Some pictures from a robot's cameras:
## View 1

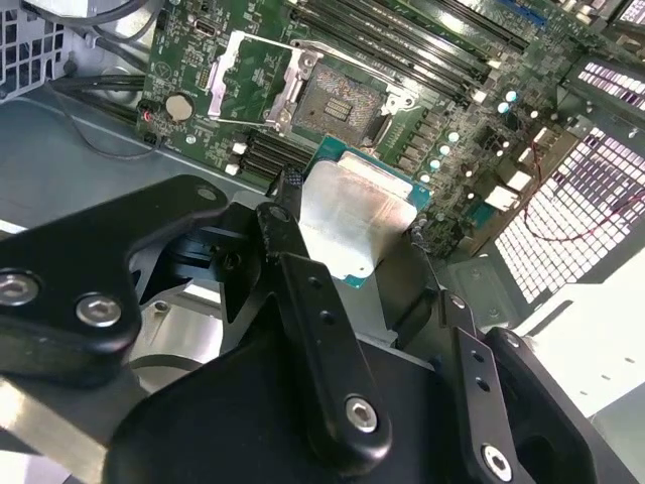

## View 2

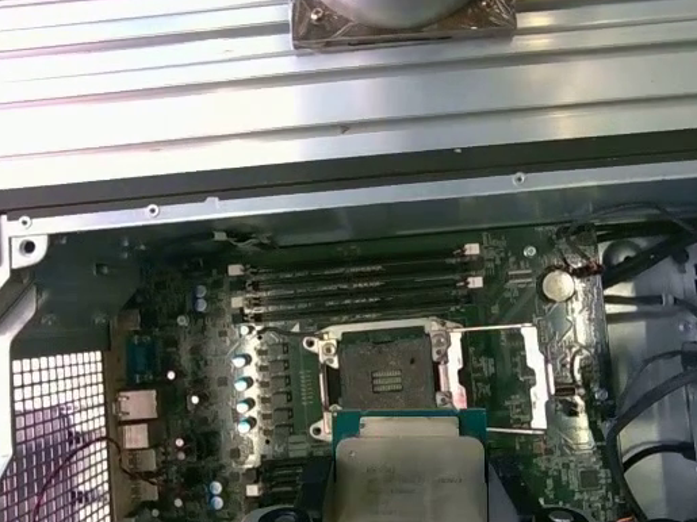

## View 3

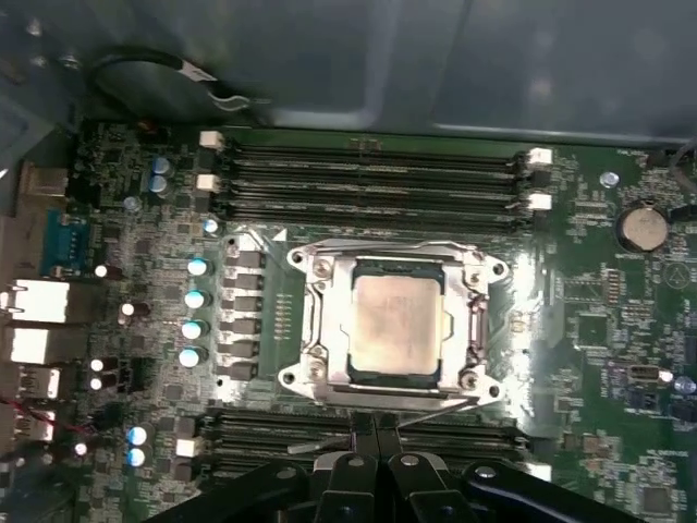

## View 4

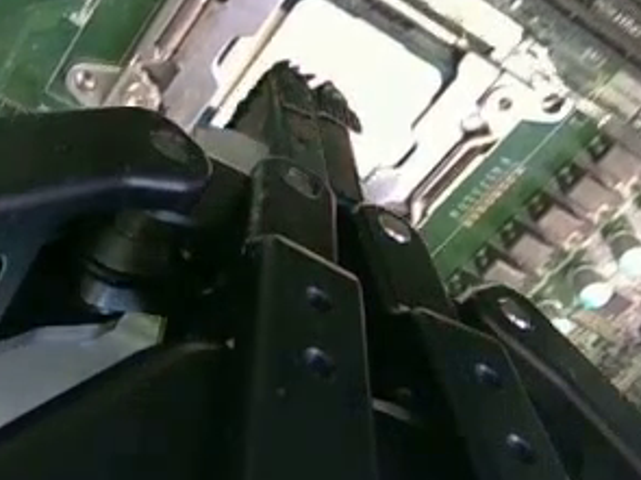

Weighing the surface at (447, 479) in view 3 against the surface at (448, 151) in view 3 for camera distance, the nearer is the surface at (447, 479) in view 3.
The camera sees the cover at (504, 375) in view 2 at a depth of 0.33 m.
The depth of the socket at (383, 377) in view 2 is 0.34 m.
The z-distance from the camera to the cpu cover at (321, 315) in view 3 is 0.20 m.
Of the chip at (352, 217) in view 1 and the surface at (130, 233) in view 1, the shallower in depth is the surface at (130, 233) in view 1.
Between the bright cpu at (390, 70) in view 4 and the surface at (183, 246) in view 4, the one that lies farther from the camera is the bright cpu at (390, 70) in view 4.
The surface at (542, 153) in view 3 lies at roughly 0.19 m from the camera.
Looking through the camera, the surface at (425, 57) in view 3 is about 0.15 m away.
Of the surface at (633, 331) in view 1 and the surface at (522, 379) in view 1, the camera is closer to the surface at (522, 379) in view 1.
